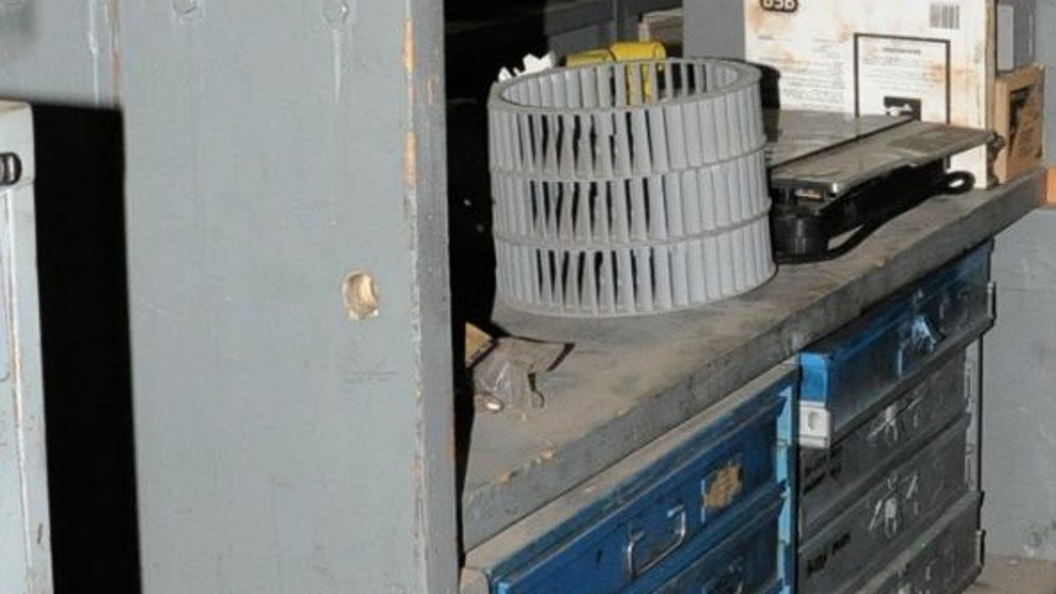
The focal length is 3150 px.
[request] hey which is further back, point column 11, row 532 or the white cardboard box seen at column 876, row 49
[reply] the white cardboard box seen at column 876, row 49
[request] From this vantage point, how far off is point column 694, row 252?
[reply] The depth is 265 centimeters.
[request] What's the range from the camera to point column 1023, row 54?
[reply] That's 326 centimeters.
[request] Say the depth of point column 1039, row 111.
[reply] The depth is 326 centimeters.
